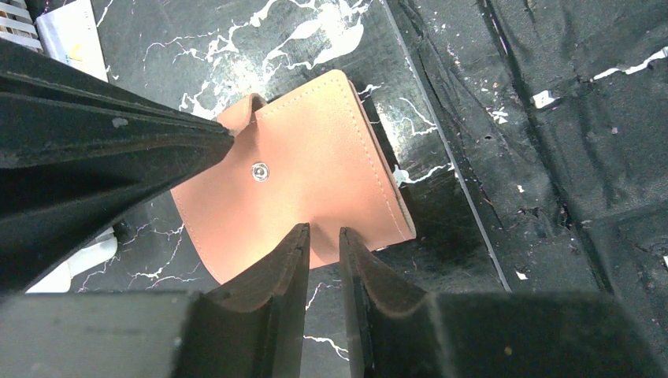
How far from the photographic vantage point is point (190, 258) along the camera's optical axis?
210mm

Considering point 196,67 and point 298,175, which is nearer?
point 298,175

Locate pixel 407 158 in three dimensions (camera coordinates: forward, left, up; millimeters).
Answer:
(148, -35, 15)

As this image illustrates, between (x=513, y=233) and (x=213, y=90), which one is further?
(x=213, y=90)

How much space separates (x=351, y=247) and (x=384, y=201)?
0.107 feet

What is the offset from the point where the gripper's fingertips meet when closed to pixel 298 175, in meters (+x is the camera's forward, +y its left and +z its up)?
(0.001, 0.010, 0.025)

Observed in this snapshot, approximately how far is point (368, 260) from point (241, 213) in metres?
0.084

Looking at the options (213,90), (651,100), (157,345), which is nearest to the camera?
(157,345)

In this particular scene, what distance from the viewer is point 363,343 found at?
0.213 feet

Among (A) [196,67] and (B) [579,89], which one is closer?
(B) [579,89]

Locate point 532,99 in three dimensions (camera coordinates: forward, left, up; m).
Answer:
(0.130, -0.079, 0.036)

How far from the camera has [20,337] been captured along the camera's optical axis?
0.101 ft

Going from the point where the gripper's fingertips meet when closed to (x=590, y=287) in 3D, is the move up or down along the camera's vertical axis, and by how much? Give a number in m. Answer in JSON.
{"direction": "down", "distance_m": 0.023}

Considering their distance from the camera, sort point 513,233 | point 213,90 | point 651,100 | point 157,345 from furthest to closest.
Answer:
point 213,90 → point 513,233 → point 651,100 → point 157,345

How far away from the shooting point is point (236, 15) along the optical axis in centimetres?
16.5

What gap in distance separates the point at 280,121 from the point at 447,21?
8.2cm

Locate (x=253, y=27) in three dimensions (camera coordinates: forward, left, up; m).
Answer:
(0.163, 0.036, 0.079)

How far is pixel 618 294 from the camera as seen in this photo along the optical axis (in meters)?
0.132

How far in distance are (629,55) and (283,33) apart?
5.27 inches

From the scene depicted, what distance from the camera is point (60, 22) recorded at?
8.29 inches

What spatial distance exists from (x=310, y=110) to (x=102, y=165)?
7.8 centimetres

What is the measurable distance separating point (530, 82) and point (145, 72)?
7.68 inches

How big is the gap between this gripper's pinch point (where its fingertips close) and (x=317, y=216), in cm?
0.8

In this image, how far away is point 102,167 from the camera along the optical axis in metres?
0.100

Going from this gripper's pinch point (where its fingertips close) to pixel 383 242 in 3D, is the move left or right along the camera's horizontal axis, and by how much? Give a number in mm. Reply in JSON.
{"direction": "right", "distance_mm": 26}

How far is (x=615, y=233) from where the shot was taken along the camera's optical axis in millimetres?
128

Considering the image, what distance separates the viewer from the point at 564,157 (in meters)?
0.130
